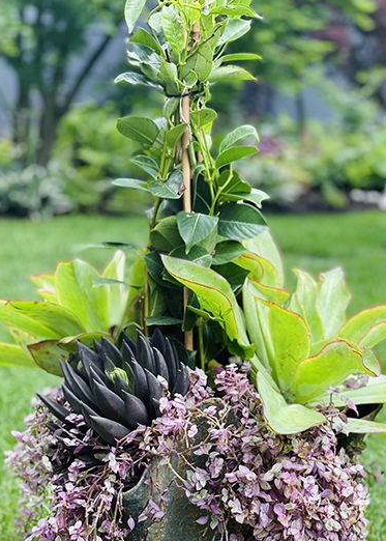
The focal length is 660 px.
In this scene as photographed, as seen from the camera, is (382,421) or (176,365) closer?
(176,365)

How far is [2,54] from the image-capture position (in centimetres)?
786

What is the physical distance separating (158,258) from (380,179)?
7960 millimetres

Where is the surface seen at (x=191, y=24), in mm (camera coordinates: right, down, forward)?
(-2, -457, 1242)

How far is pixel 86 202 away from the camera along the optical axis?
7134 mm

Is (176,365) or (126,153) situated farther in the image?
(126,153)

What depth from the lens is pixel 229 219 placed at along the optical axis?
136cm

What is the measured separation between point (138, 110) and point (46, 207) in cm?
242

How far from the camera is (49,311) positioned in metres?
1.50

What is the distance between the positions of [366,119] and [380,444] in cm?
897

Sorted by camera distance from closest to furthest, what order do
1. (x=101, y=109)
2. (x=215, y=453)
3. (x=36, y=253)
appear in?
(x=215, y=453) < (x=36, y=253) < (x=101, y=109)

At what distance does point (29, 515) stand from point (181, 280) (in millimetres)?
631

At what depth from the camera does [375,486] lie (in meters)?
1.99

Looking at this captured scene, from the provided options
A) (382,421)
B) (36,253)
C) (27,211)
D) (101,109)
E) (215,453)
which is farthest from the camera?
(101,109)

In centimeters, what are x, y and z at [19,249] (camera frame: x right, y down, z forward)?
(-134, -16, 510)

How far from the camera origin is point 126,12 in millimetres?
1219

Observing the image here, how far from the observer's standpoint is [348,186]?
28.8 ft

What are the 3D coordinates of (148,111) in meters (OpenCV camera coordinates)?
(-0.56, -2.00, 8.37)

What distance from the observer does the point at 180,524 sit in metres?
1.23

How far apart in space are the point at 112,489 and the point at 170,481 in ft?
0.37

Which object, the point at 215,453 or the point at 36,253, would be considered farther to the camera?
the point at 36,253

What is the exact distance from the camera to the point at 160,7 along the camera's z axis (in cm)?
125

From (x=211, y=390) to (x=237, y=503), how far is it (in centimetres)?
28
